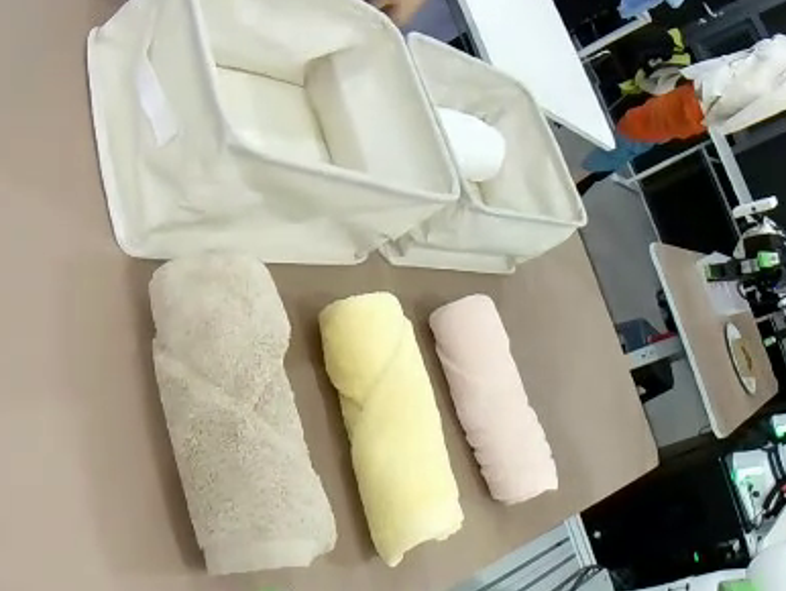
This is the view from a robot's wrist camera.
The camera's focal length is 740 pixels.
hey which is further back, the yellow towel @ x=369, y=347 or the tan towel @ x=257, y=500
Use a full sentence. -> Checking the yellow towel @ x=369, y=347 against the tan towel @ x=257, y=500, the farther from the camera turns out to be the yellow towel.
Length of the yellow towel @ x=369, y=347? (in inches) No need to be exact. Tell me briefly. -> The length of the yellow towel @ x=369, y=347 is about 8 in.
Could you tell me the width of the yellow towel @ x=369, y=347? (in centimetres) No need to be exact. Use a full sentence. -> To grasp the yellow towel @ x=369, y=347, the gripper must open about 7 cm.
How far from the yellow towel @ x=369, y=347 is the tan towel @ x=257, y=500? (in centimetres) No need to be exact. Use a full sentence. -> The distance of the tan towel @ x=257, y=500 from the yellow towel @ x=369, y=347 is about 20 cm.
